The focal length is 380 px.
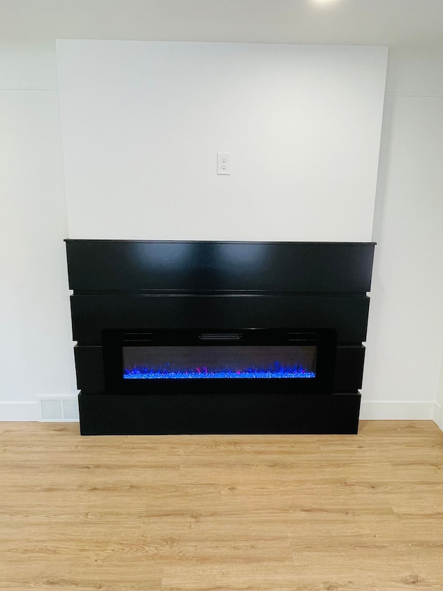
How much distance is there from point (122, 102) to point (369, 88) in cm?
137

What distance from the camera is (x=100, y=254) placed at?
7.30 ft

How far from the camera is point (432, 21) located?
1.84 meters

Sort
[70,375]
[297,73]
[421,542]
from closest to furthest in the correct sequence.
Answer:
[421,542] → [297,73] → [70,375]

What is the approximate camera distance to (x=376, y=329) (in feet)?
8.41

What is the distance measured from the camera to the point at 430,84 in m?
2.25

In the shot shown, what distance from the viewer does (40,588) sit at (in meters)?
1.45

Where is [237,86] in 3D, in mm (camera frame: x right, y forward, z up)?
(90, 2094, 1153)

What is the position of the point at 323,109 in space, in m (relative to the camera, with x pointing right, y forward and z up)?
(0.57, 2.13, 1.04)

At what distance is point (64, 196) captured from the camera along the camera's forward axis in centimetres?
235

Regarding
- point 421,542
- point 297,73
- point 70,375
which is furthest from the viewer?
point 70,375

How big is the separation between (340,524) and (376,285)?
1.43m

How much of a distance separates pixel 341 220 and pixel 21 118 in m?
2.00

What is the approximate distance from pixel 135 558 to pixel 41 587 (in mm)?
357

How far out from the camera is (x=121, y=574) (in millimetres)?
1513

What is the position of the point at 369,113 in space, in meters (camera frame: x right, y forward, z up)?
(0.84, 2.14, 1.02)

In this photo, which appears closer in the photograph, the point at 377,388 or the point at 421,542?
the point at 421,542

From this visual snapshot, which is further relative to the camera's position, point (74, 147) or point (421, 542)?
point (74, 147)

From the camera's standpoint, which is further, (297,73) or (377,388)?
(377,388)

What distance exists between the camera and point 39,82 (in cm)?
221

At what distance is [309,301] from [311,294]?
0.14ft

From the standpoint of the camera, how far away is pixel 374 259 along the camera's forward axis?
8.07 feet

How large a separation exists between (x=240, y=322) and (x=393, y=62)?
178 centimetres
